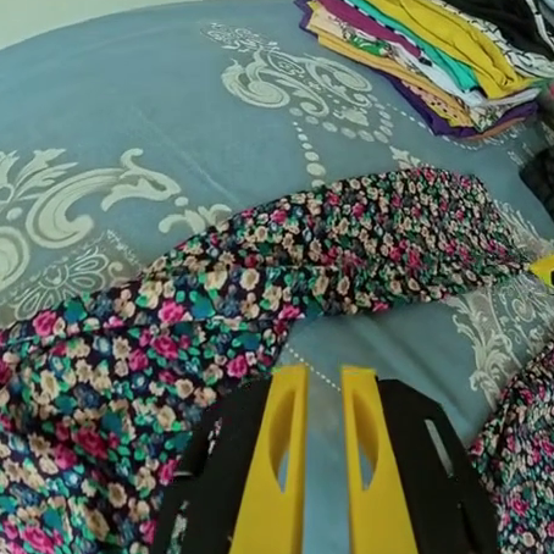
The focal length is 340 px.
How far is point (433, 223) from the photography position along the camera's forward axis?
1.877ft

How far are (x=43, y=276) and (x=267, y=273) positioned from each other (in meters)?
0.266

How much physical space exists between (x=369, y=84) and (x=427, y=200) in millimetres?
417

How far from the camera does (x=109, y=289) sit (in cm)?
33.3

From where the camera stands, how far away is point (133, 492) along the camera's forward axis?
0.263m

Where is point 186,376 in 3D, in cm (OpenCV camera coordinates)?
(-9.5, 9.7, 33.6)

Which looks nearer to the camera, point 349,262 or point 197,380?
point 197,380

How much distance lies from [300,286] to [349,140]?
37.2 centimetres

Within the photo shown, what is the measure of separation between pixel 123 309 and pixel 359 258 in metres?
0.309

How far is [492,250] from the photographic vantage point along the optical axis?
1.949 feet

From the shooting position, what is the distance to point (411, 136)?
72.8cm

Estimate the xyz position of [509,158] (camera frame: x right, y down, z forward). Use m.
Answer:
(0.657, -0.401, 0.872)

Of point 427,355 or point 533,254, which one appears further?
point 533,254

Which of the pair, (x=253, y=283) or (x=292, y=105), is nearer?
(x=253, y=283)

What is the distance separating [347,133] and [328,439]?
1.837ft

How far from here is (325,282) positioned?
0.427 meters

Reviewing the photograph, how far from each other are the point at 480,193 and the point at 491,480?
23.33 inches

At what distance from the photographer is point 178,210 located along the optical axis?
45.6cm

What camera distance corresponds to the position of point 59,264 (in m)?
0.378

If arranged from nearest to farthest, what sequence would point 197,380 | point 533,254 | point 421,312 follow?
point 197,380, point 421,312, point 533,254

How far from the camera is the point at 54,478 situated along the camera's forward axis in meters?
0.241

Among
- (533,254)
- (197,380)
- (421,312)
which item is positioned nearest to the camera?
(197,380)

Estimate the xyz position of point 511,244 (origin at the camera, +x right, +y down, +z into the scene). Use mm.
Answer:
(483, -98, 628)
